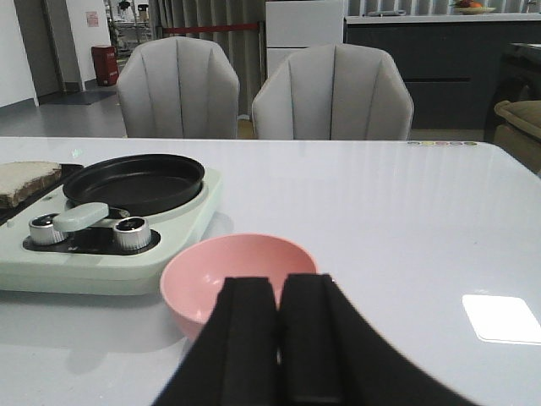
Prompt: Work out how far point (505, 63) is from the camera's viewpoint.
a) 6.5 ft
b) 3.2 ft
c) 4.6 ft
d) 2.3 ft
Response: a

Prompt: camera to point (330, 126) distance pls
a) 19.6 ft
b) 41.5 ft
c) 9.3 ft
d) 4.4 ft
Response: d

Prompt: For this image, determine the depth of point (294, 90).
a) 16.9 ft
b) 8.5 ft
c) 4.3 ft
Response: c

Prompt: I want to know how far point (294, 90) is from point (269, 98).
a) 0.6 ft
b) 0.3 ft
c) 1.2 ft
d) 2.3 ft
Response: b

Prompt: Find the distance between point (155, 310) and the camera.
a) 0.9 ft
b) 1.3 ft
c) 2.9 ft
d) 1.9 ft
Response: b

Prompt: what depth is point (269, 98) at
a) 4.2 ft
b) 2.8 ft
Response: a

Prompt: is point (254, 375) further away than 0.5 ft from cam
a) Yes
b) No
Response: b

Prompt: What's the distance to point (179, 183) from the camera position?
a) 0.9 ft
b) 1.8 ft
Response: b

